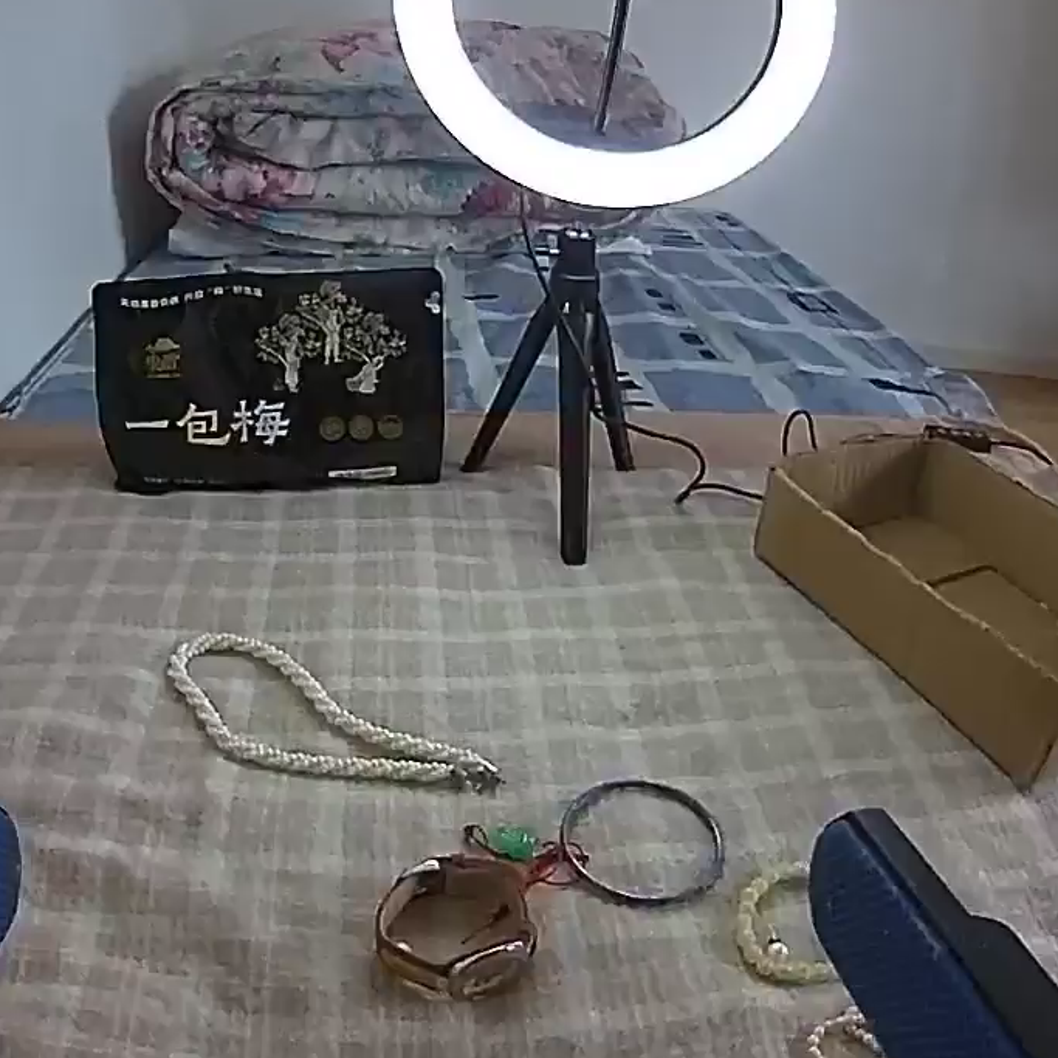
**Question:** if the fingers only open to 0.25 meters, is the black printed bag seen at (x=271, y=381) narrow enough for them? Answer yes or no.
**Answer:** yes

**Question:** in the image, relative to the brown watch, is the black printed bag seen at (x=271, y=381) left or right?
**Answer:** left

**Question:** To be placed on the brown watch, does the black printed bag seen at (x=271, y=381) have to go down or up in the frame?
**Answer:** down

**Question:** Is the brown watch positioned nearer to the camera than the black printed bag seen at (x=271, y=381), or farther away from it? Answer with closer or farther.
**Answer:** closer

